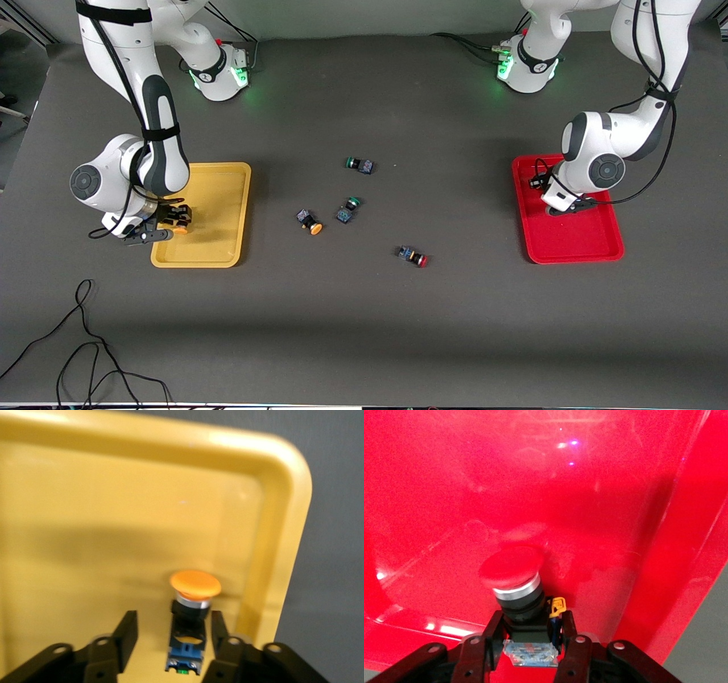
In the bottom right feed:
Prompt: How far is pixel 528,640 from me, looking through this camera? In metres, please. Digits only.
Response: 0.128

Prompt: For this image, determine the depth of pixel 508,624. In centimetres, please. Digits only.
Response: 12.9

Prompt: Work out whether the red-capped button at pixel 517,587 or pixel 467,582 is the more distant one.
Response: pixel 467,582

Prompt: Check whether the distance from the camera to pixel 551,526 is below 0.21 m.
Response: Yes

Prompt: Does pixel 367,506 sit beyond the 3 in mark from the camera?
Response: Yes

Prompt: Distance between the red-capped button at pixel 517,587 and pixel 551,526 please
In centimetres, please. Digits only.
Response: 4.2

